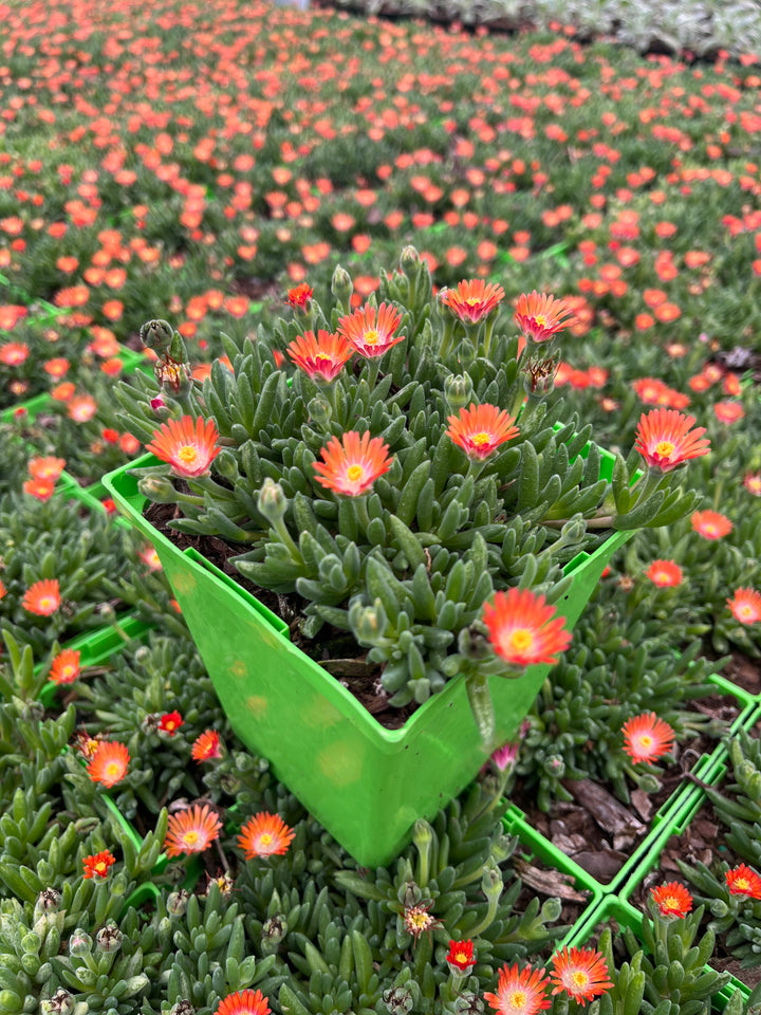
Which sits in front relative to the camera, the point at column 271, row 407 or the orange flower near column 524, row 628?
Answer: orange flower near column 524, row 628
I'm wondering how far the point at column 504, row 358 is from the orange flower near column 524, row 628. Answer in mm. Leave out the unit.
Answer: 120
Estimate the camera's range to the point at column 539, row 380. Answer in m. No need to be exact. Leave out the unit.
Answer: 0.26
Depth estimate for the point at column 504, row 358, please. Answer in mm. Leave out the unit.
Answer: 283
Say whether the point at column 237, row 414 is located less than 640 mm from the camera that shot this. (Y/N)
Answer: Y
